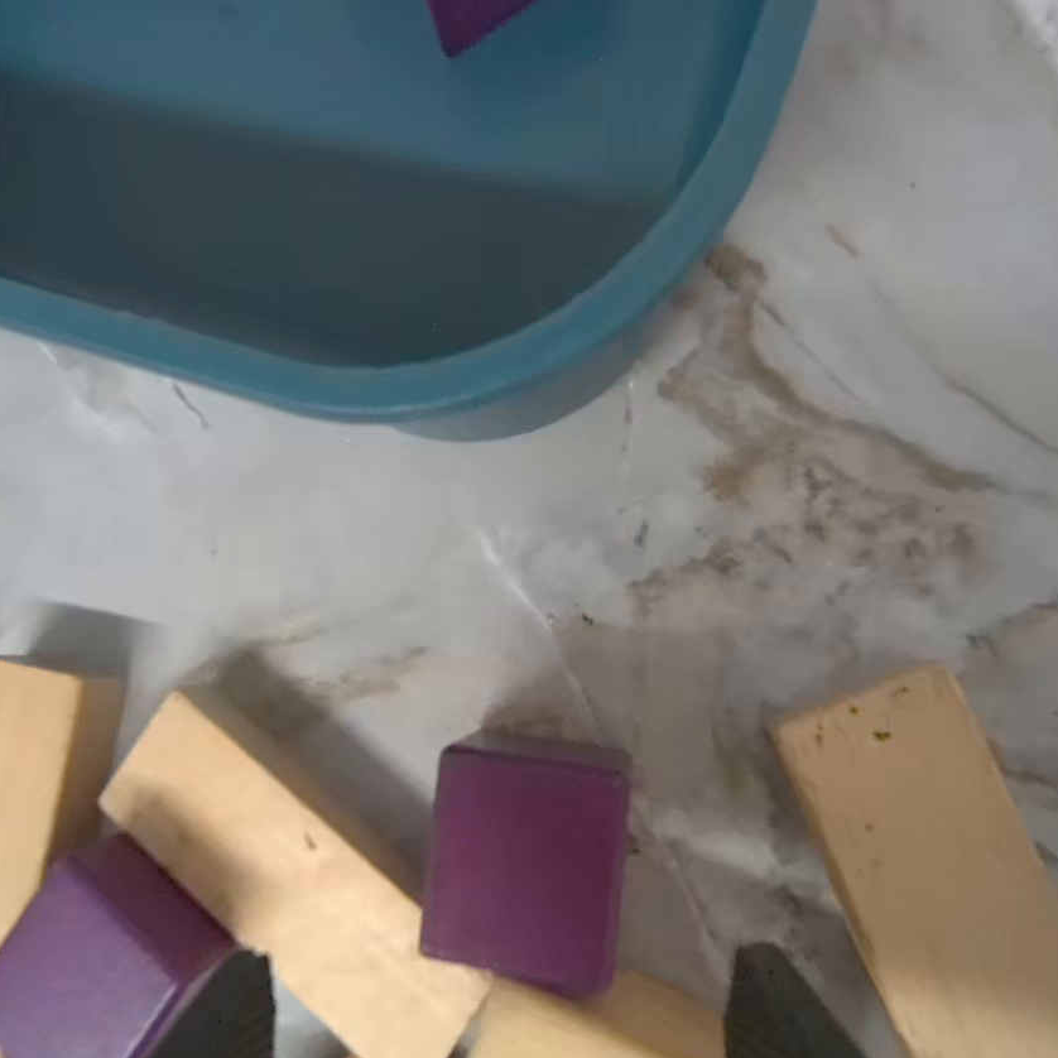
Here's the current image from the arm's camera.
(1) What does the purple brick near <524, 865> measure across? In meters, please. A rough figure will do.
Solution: 0.03
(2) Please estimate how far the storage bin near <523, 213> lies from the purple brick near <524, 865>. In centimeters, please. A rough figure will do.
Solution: 11
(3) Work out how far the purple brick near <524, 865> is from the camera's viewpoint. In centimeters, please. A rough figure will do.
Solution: 13
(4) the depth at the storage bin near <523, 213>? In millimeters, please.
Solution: 170
